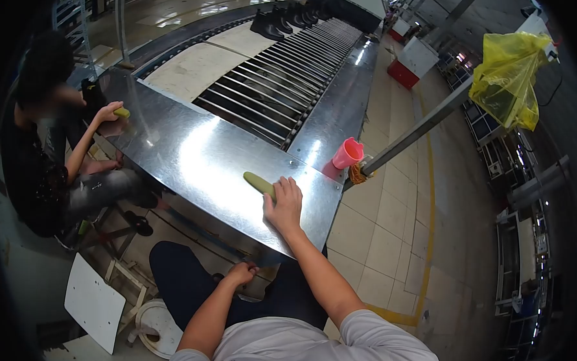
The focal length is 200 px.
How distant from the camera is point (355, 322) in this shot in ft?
0.98

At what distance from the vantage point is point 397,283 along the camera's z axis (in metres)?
1.42

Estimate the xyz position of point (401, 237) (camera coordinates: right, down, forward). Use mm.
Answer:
(1083, 543, 1634)

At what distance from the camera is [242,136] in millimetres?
630

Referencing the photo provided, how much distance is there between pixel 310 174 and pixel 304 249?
26.6 cm

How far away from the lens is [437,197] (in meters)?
2.06

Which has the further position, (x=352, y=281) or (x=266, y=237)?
(x=352, y=281)

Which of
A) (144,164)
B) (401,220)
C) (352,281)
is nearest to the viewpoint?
(144,164)

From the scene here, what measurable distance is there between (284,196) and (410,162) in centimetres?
223.5

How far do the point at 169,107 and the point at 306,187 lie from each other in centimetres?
57.3

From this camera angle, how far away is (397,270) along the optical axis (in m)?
1.48

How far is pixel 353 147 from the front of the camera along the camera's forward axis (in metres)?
0.64

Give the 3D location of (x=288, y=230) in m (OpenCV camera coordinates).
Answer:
(-0.001, 0.126, 0.488)

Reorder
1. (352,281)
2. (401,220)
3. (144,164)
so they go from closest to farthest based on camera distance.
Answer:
(144,164) < (352,281) < (401,220)

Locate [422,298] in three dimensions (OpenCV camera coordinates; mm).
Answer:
(1390, 1223, 1438)

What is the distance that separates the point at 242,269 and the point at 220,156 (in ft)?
1.16

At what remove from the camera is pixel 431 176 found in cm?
220.3

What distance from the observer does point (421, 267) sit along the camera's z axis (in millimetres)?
1559

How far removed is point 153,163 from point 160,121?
175mm

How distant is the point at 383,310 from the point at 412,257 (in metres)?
0.65

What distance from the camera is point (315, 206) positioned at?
1.994 ft

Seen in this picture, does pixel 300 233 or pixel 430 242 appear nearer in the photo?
pixel 300 233

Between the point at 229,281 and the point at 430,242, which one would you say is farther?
the point at 430,242
